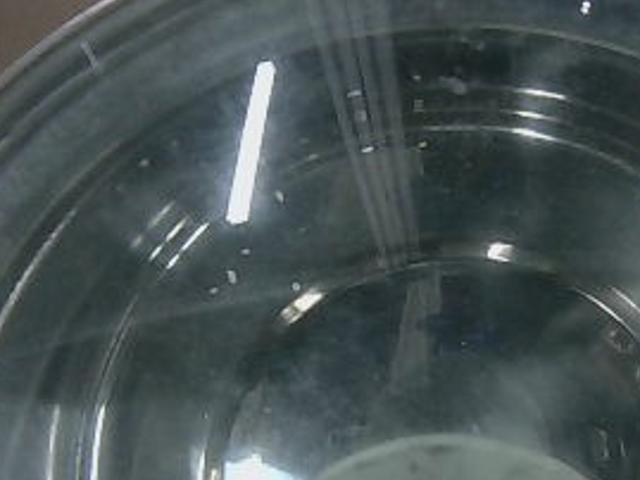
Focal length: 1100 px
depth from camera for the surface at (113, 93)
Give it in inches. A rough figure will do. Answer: Somewhere near 8 inches.
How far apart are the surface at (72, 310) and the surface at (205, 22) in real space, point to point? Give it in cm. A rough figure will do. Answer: They're about 6 centimeters apart.
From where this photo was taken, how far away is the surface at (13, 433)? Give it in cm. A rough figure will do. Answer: 22 centimeters or so.
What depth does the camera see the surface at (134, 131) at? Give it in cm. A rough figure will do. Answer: I'd say 21 centimeters.
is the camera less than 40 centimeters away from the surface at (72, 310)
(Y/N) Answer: Y
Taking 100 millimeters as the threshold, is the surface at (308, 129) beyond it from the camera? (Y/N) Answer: Y
